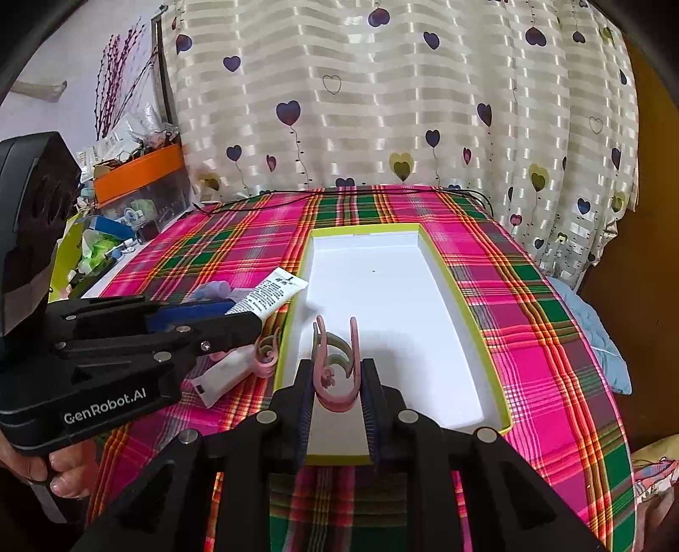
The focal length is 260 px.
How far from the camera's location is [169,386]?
0.077 metres

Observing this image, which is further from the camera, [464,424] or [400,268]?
[400,268]

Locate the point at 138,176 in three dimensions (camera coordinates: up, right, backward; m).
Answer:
(0.306, -0.497, -0.455)

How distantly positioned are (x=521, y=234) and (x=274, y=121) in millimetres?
765

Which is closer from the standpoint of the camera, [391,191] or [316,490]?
[316,490]

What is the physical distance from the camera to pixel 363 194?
1.789 feet

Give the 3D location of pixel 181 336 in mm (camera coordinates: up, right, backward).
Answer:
(-17, -69, -100)

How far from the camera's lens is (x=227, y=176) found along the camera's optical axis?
2.037 ft

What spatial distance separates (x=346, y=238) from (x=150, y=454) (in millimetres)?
337

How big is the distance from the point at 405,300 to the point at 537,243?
66.3 centimetres

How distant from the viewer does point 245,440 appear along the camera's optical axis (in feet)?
0.215

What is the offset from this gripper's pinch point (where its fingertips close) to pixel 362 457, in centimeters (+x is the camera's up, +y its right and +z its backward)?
(-5.7, 1.4, -0.2)

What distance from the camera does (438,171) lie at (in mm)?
573

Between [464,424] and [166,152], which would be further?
[166,152]

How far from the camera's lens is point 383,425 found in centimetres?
7.6

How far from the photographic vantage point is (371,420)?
8.2 cm

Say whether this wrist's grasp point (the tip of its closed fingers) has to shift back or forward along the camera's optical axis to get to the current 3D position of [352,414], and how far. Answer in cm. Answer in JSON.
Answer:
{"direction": "forward", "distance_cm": 4.8}

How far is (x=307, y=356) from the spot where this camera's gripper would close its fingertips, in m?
0.098

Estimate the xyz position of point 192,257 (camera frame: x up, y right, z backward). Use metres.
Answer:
(0.071, -0.251, -0.402)

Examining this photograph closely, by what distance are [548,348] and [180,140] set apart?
902 mm

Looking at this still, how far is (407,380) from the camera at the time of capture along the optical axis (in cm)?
19.4

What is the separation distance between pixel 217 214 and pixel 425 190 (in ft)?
1.645

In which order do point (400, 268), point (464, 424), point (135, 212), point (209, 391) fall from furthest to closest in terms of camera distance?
point (135, 212) > point (400, 268) > point (209, 391) > point (464, 424)

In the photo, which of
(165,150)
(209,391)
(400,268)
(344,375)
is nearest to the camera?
(344,375)

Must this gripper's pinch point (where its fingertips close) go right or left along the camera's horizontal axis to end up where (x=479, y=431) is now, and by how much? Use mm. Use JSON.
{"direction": "right", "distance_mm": 43}

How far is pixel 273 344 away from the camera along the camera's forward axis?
0.217 meters

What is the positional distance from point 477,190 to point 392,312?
586mm
